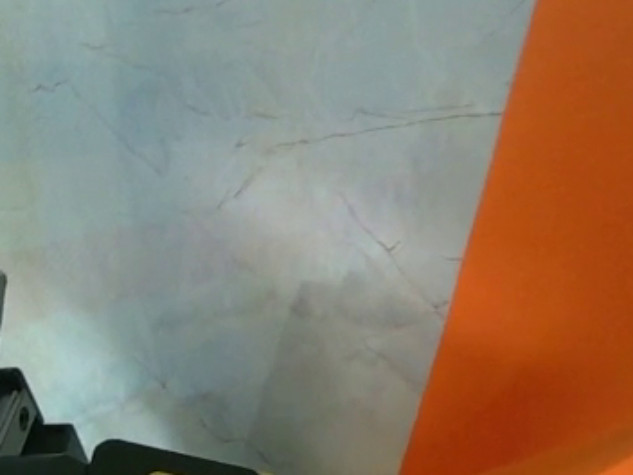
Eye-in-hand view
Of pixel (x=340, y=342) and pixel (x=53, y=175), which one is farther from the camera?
Pixel (x=53, y=175)
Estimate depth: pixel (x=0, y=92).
27.7 centimeters
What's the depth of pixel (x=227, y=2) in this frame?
16.3 centimeters
